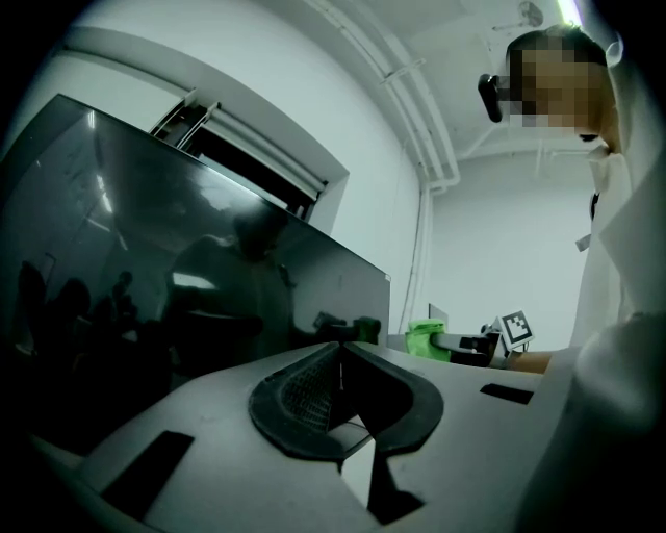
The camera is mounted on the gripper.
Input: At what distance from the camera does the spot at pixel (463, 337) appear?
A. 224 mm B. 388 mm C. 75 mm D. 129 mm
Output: A. 224 mm
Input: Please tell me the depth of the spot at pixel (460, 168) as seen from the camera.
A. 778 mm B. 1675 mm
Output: B. 1675 mm
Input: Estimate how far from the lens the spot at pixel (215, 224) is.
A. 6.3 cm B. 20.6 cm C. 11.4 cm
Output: C. 11.4 cm
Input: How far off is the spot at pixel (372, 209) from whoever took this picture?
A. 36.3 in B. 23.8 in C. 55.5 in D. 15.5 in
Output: A. 36.3 in
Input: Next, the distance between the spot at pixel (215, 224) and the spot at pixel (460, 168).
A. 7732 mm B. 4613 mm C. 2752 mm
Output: C. 2752 mm
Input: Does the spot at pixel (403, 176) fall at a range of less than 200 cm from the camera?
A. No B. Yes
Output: B. Yes
